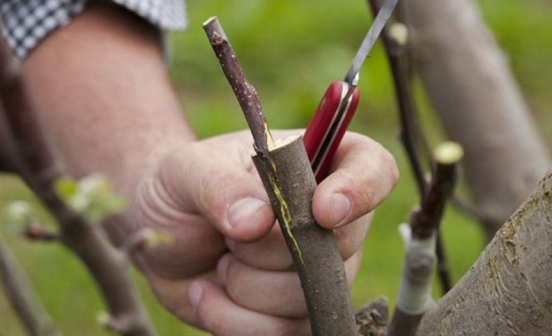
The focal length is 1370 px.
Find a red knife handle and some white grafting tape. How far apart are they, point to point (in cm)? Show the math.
Red knife handle: at (329, 126), depth ≈ 74.6 cm
White grafting tape: at (421, 283), depth ≈ 78.7 cm
Difference in the image plane ≈ 10.4 cm
Depth difference = 78.7 - 74.6 = 4.1 cm
Straight-line distance = sqrt(difference in the image plane^2 + depth difference^2) = sqrt(10.4^2 + 4.1^2) = 11.2 cm
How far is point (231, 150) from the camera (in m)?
0.907
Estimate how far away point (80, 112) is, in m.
1.167
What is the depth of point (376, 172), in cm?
80.1
